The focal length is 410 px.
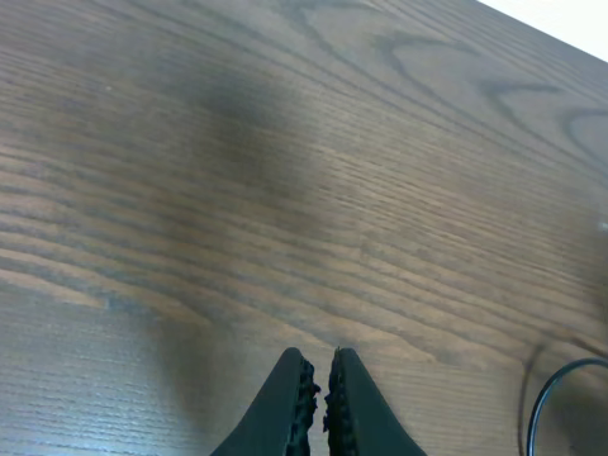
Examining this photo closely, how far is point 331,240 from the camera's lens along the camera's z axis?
0.948 ft

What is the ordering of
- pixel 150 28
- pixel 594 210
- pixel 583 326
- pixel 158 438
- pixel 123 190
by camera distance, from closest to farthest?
pixel 158 438 → pixel 123 190 → pixel 150 28 → pixel 583 326 → pixel 594 210

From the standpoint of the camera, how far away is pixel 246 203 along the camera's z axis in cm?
27.7

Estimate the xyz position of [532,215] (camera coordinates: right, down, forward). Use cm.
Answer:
(20.1, -1.1, 35.1)

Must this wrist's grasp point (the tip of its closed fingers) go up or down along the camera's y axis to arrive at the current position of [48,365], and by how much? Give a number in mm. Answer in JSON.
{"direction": "down", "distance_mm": 39}

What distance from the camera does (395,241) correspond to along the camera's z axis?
0.998 ft

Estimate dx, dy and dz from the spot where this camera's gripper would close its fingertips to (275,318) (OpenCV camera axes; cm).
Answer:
(-2.1, 2.4, 16.9)

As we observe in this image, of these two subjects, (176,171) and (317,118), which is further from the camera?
(317,118)

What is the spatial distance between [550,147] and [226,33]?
308mm

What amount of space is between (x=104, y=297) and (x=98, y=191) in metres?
0.063

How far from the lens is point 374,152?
0.318 metres

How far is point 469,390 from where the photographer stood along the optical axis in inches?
11.48

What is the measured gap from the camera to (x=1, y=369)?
8.52 inches

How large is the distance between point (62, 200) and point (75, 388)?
0.346 ft

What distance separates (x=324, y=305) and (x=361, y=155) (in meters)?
0.118

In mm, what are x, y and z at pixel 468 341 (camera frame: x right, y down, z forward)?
(123, 85, 301)

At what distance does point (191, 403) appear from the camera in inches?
9.37

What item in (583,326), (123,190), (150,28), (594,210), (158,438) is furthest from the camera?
(594,210)

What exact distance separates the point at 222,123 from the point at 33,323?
164 mm

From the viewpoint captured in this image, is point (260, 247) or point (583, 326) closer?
point (260, 247)

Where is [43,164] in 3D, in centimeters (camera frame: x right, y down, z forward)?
(-15.3, -3.8, 24.6)

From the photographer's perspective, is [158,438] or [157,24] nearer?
[158,438]

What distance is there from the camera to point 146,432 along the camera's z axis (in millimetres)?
228

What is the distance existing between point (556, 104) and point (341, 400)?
0.435 meters

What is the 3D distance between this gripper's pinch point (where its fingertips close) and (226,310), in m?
0.170

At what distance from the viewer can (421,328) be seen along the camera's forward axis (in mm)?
292

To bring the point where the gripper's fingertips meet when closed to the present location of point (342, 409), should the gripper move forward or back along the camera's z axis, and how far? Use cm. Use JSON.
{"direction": "back", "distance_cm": 2.3}
